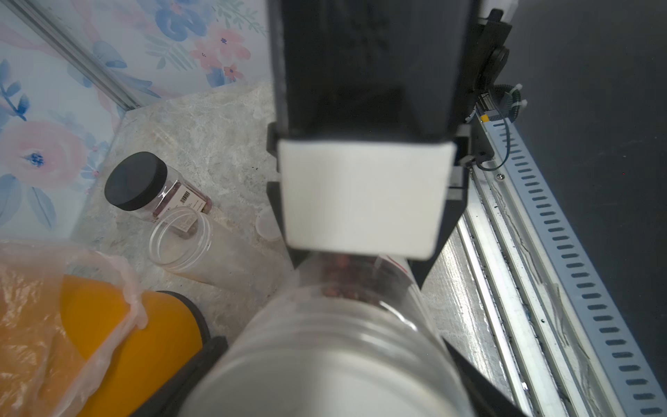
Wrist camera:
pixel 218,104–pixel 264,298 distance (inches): 17
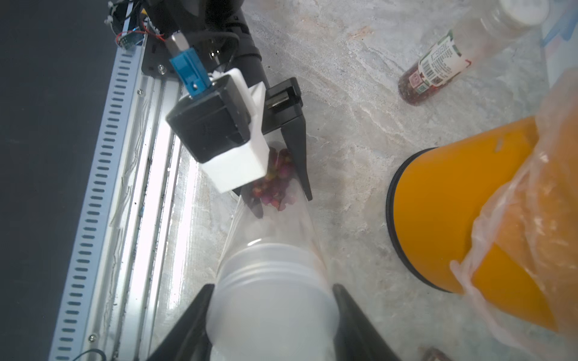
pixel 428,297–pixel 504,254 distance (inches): 8
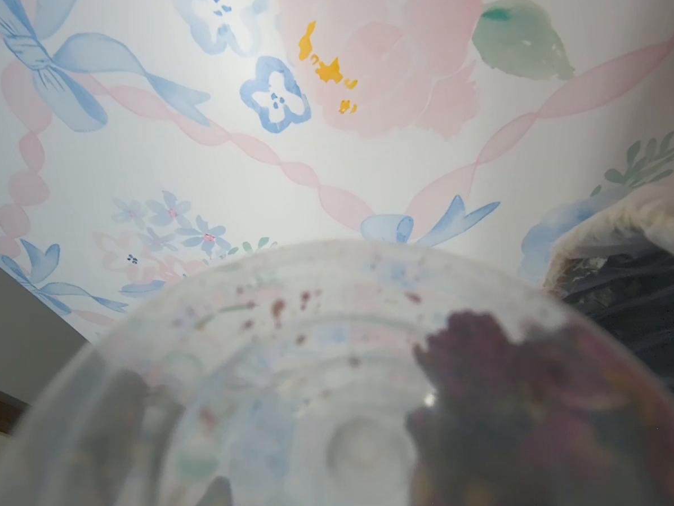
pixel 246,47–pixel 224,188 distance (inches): 5
